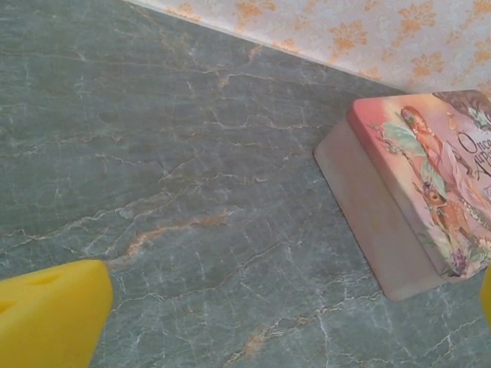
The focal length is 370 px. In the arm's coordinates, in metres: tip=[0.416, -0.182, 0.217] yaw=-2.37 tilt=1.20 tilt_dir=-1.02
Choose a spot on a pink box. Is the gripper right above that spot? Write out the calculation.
Pink box: at (447, 188)
Spot straight below the gripper: below the image
Gap right in the image ≈ 0.214 m
Gap up in the image ≈ 0.150 m
Image right, in the arm's axes = (cos(yaw), sin(yaw)) = (cos(-2.37), sin(-2.37)) = (-0.717, -0.697)
Image up, in the arm's axes = (-sin(yaw), cos(yaw)) = (0.697, -0.717)
Move = gap right × image right + gap up × image up = 0.214 × (-0.717, -0.697) + 0.150 × (0.697, -0.717) = (-0.049, -0.257) m
Target = tip + move = (0.416, -0.182) + (-0.049, -0.257) = (0.367, -0.439) m
Length of the move = √((-0.049)² + (-0.257)²) = 0.262 m
Lined up (within 0.02 m)? 0.262 ≥ 0.02, so no
